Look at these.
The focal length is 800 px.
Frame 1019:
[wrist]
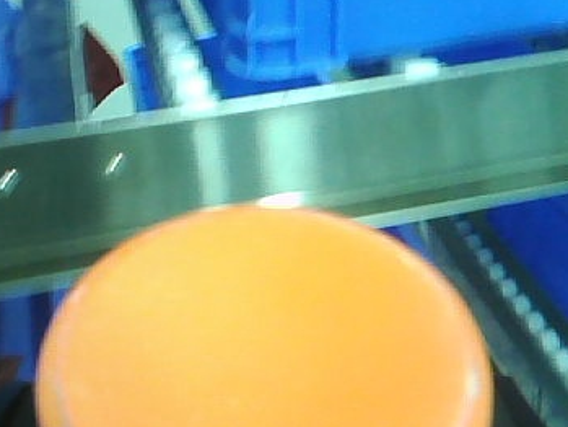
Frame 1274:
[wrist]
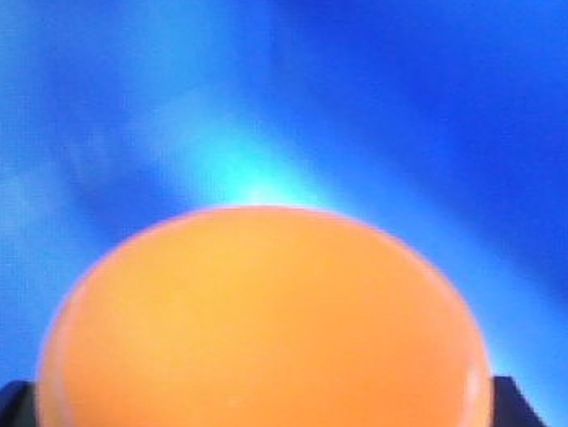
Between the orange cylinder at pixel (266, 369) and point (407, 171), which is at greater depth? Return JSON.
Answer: {"value": "point (407, 171)"}
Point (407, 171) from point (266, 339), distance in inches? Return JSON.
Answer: {"value_in": 11.6}
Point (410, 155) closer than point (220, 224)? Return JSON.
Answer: {"value": false}
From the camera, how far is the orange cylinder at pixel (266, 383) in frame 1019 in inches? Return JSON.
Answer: {"value_in": 3.1}
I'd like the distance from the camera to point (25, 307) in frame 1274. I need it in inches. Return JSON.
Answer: {"value_in": 14.0}
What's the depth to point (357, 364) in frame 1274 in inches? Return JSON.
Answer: {"value_in": 3.3}
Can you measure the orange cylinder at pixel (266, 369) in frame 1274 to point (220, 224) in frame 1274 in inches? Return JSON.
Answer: {"value_in": 0.9}
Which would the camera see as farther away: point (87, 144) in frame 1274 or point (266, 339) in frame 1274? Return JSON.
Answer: {"value": "point (87, 144) in frame 1274"}
